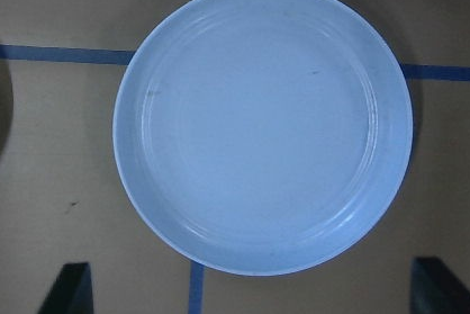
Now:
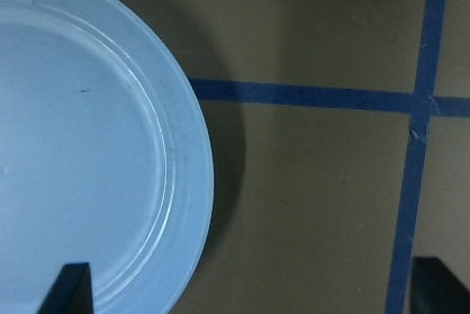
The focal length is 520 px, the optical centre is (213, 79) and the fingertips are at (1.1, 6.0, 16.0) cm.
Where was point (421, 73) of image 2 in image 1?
out of view
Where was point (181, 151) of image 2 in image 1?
[381, 112]
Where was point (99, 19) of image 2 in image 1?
[332, 23]
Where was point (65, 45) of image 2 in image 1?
[302, 41]
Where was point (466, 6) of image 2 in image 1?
out of view
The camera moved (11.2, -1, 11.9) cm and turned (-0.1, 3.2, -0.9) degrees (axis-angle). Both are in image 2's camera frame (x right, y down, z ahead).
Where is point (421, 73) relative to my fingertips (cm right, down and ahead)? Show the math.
In image 1: out of view, so can't triangulate
Estimated depth ≈ 25.4 cm
Right of the camera = (x - centre x) * depth / focal length = (421 - 213) * 25.4 / 520 = 10.2 cm
Down from the camera = (y - centre y) * depth / focal length = (73 - 79) * 25.4 / 520 = -0.3 cm
From the fingertips = (right, down, depth) - fingertips = (10.2, -0.3, 25.4) - (1.1, 6.0, 16.0) = (9.1, -6.3, 9.4) cm
Between the fingers? no
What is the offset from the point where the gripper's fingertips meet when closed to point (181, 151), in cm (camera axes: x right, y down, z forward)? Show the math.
In image 1: (381, 112)
Lens distortion: small
Without the rotation = (381, 112) rotated by (0.1, -3.2, 0.9) degrees = (349, 113)
Shift in x = 349 - 181 = 168 px
Pixels from centre = 349 - 213 = 136 px
Depth = (focal length * move right - pixels from centre * move ahead) / shift = (520 * 11.2 - 136 * 11.9) / 168 = (5824 - 1618.4) / 168 = 4205.6 / 168 = 25.0 cm
Right of the camera = (x - centre x) * depth / focal length = (181 - 213) * 25.0 / 520 = -1.5 cm
Down from the camera = (y - centre y) * depth / focal length = (151 - 79) * 25.0 / 520 = 3.5 cm
From the fingertips = (right, down, depth) - fingertips = (-1.5, 3.5, 25.0) - (1.1, 6.0, 16.0) = (-2.6, -2.5, 9.0) cm
Between the fingers? no
